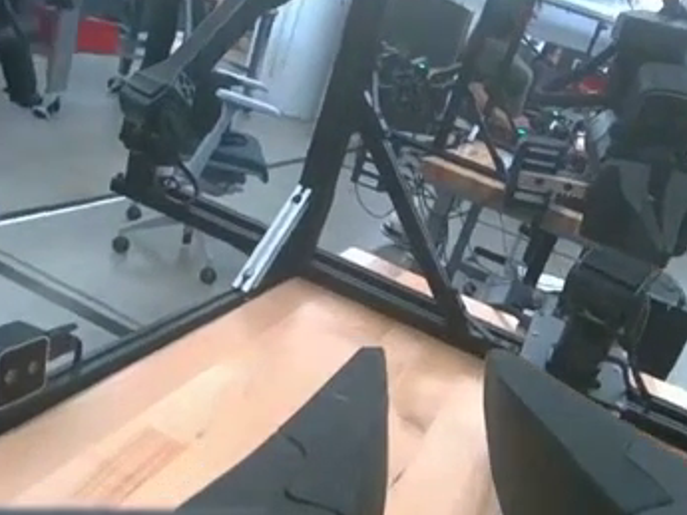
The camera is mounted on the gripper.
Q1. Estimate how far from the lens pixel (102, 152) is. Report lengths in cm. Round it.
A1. 383 centimetres.

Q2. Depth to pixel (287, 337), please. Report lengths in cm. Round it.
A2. 66 centimetres.

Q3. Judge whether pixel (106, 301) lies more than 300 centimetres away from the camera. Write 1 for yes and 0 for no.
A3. 0

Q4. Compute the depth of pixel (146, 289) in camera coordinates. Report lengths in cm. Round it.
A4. 247 centimetres.

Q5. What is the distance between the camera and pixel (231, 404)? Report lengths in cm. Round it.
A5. 52 centimetres.

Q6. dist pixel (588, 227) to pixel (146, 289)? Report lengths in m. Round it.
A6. 2.23 metres.

